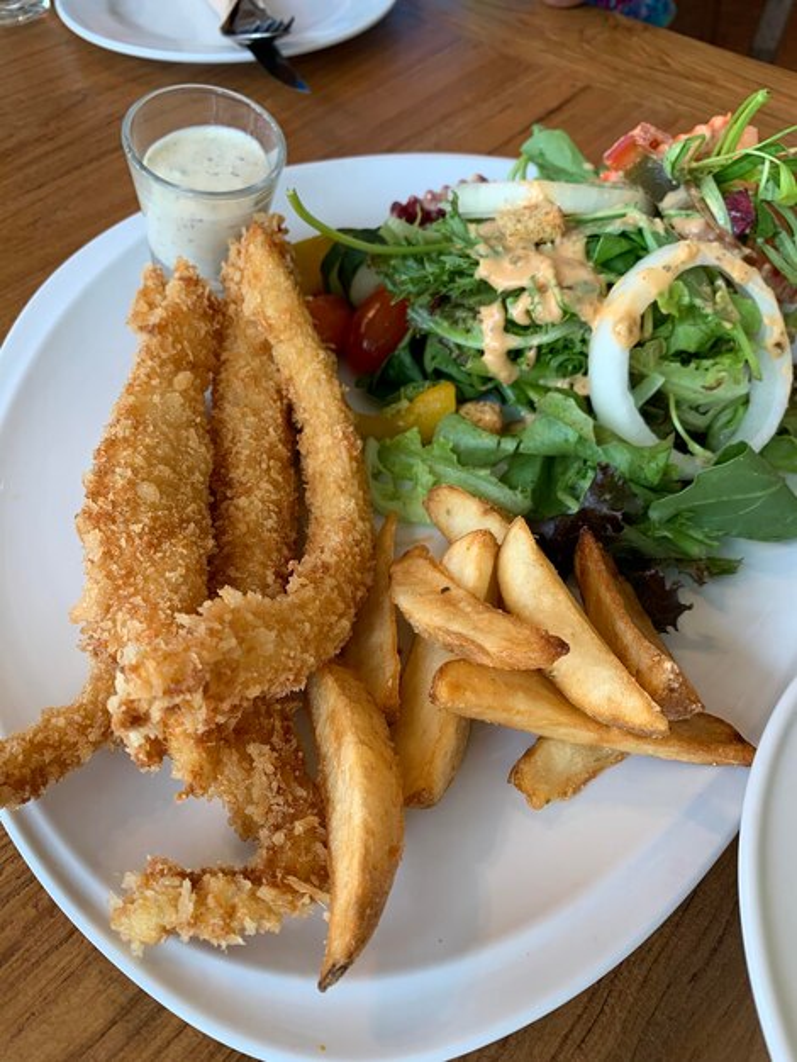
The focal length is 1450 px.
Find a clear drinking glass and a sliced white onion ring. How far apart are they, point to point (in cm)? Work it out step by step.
Clear drinking glass: at (200, 170), depth: about 44.6 cm
Sliced white onion ring: at (550, 192), depth: about 42.9 cm
Difference across the image: about 10.6 cm
Depth difference = 44.6 - 42.9 = 1.7 cm
Distance = sqrt(difference across the image^2 + depth difference^2) = sqrt(10.6^2 + 1.7^2) = 10.7 cm
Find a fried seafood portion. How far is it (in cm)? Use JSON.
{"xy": [260, 728], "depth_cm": 33.8}
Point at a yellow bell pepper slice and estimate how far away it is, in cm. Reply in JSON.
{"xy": [411, 414], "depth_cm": 43.0}
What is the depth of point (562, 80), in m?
0.561
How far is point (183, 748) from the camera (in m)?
0.321
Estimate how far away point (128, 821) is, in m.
0.334
